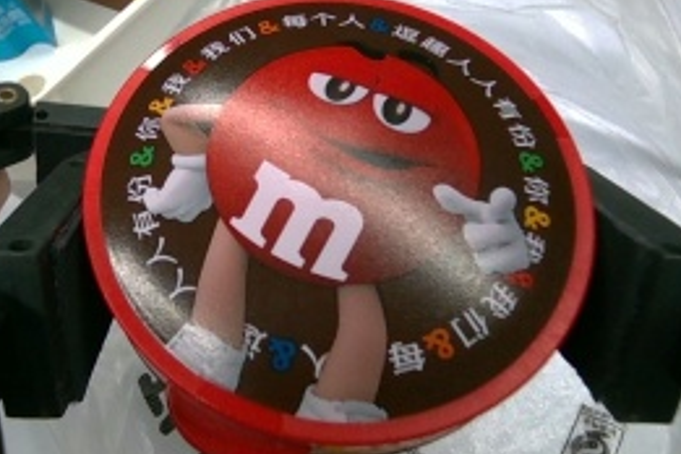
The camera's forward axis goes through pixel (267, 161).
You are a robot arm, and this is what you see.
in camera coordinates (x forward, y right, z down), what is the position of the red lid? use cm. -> (5.9, 0.8, 0.6)
